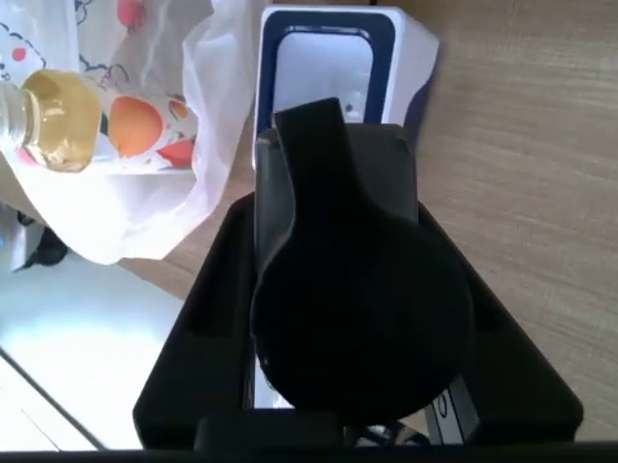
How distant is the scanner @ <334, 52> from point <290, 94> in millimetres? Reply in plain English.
The straight-line distance between point <290, 94> and the scanner @ <334, 52> is 35 millimeters.
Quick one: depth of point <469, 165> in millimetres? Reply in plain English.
Point <469, 165> appears at a camera distance of 262 millimeters.
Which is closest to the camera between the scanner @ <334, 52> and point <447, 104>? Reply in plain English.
Measured from the camera, the closer of the scanner @ <334, 52> and point <447, 104> is the scanner @ <334, 52>.
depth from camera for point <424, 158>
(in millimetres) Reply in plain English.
In this image, the depth of point <424, 158> is roughly 275 millimeters.
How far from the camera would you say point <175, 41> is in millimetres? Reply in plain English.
Point <175, 41> has a depth from the camera of 370 millimeters.
